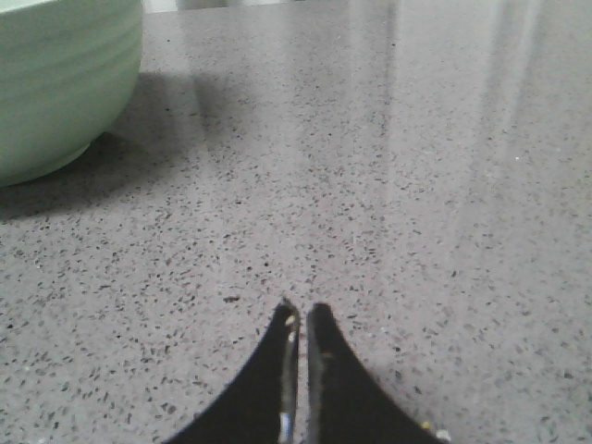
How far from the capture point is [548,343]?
15.2 cm

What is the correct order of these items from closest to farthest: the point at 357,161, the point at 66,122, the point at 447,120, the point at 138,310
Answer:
the point at 138,310 → the point at 66,122 → the point at 357,161 → the point at 447,120

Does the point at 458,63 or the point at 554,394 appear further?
the point at 458,63

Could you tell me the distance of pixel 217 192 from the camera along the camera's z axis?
23.6 centimetres

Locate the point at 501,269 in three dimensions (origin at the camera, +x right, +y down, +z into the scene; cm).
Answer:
(8.0, 2.3, 18.1)

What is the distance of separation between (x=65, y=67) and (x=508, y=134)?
235mm

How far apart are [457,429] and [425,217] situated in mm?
99

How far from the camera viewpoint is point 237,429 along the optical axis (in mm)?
66

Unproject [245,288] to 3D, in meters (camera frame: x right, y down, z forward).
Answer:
(-0.021, 0.030, 0.180)

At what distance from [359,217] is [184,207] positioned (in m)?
0.087

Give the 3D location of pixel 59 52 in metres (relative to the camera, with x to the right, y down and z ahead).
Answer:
(-0.102, -0.068, 0.195)

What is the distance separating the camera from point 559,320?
0.159 m

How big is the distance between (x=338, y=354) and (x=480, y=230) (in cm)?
13.5

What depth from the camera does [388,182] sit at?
0.233 meters

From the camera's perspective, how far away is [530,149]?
251 mm

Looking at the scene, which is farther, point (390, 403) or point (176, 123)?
point (176, 123)

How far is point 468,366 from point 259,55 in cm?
33.6

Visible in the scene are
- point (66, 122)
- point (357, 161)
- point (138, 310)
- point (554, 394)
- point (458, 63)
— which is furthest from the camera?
point (458, 63)

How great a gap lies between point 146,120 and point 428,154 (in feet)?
0.619

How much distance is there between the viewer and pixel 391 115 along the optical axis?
0.972ft

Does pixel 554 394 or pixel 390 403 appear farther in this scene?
pixel 554 394

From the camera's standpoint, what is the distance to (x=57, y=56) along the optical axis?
7.69 inches

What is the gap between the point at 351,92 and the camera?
33.1 cm
